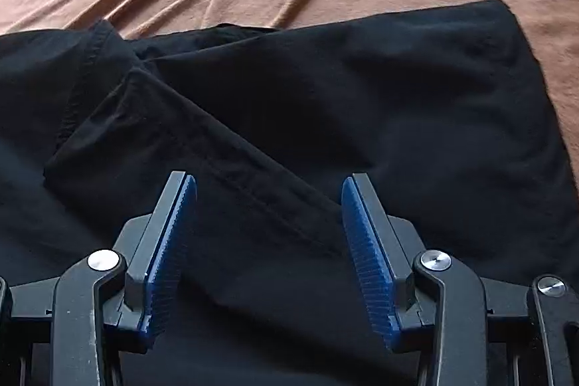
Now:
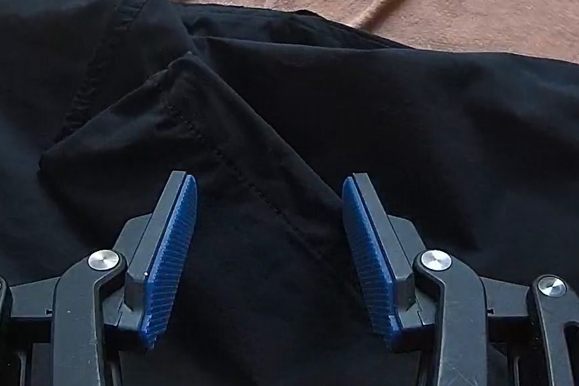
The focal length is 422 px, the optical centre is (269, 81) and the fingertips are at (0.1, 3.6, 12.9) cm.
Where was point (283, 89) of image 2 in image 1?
[205, 79]
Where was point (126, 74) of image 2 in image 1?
[96, 94]
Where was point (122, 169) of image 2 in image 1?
[103, 163]
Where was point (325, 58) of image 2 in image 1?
[232, 50]
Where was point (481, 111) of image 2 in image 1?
[358, 60]
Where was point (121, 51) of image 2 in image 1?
[91, 80]
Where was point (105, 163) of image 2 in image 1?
[88, 159]
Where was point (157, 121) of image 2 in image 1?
[117, 116]
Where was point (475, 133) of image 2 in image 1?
[358, 78]
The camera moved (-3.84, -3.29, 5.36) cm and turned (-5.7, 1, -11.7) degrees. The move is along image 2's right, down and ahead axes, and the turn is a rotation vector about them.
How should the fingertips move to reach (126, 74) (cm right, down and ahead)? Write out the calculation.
Same point in image 1: (96, 94)
Lens distortion: small
Corrected for the turn = (96, 94) rotated by (5.7, -1, 11.7) degrees = (92, 16)
Parallax in y = 16 − 74 = -58 px
Pixels from centre = 16 − 81 = -65 px
Depth = (focal length × move down − pixels from centre × move ahead) ÷ parallax = (422 × (-3.29) − (-65) × 5.36) ÷ (-58) = (-1388.38 − (-348.4)) ÷ (-58) = -1039.98 ÷ (-58) = 17.9 cm
Right of the camera ≈ -6.3 cm
Down from the camera ≈ -0.3 cm
Offset = (right, down, depth) − fingertips = (-6.3, -0.3, 17.9) − (0.1, 3.6, 12.9) = (-6.4, -3.9, 5.0) cm
Would the fingertips close on that exact spot? no
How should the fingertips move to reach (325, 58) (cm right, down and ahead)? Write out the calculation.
Same point in image 1: (232, 50)
Lens distortion: small
Corrected for the turn = (232, 50) rotated by (5.7, -1, 11.7) degrees = (236, 0)
Parallax in x = 236 − 325 = -89 px
Pixels from centre = 236 − 269 = -33 px
Depth = (focal length × move right − pixels from centre × move ahead) ÷ parallax = (422 × (-3.84) − (-33) × 5.36) ÷ (-89) = (-1620.48 − (-176.88)) ÷ (-89) = -1443.6 ÷ (-89) = 16.2 cm
Right of the camera = (x − centre x) × depth ÷ focal length = (325 − 269) × 16.2 ÷ 422 = 2.1 cm
Down from the camera = (y − centre y) × depth ÷ focal length = (58 − 81) × 16.2 ÷ 422 = -0.9 cm
Offset = (right, down, depth) − fingertips = (2.1, -0.9, 16.2) − (0.1, 3.6, 12.9) = (2.0, -4.5, 3.3) cm
Would the fingertips close on that exact spot? no
